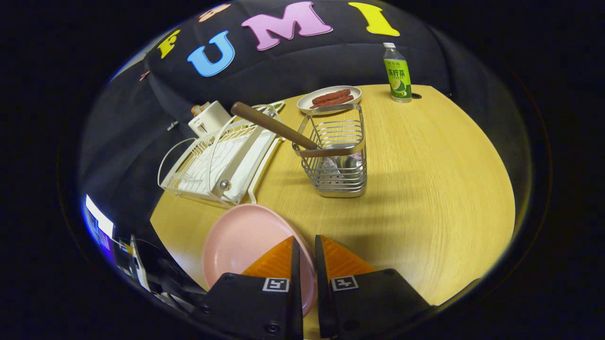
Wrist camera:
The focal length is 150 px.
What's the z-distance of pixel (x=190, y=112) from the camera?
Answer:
75.4 cm.
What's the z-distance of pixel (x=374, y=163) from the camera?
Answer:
22.6 cm.
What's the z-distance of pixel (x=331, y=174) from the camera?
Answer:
17.9 cm.
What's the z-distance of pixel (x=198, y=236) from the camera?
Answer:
25.1 cm.
